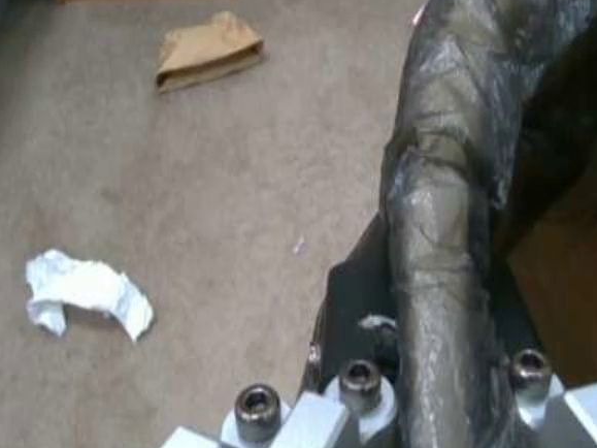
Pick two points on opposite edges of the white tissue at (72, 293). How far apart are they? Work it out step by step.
True span ≈ 14.2 cm
Edge pixels: (32, 291), (146, 298)
Apparent span = sqrt((146 - 32)^2 + (298 - 291)^2) = 114 px
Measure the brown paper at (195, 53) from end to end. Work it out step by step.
True span ≈ 17.8 cm
Edge pixels: (160, 65), (256, 33)
Apparent span = sqrt((256 - 160)^2 + (65 - 33)^2) = 101 px
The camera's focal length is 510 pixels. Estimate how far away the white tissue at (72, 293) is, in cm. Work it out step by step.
Depth = focal length * true span / apparent span = 510 * 14.2 / 114 = 63.5 cm
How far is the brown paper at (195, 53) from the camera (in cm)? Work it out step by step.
Depth = focal length * true span / apparent span = 510 * 17.8 / 101 = 89.9 cm
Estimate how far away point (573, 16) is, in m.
0.147
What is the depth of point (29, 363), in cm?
59.4
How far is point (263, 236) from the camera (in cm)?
71.1
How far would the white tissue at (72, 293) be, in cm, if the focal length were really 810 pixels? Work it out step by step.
Depth = focal length * true span / apparent span = 810 * 14.2 / 114 = 100.9 cm
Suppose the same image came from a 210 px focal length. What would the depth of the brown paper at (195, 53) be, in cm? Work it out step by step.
Depth = focal length * true span / apparent span = 210 * 17.8 / 101 = 37.0 cm
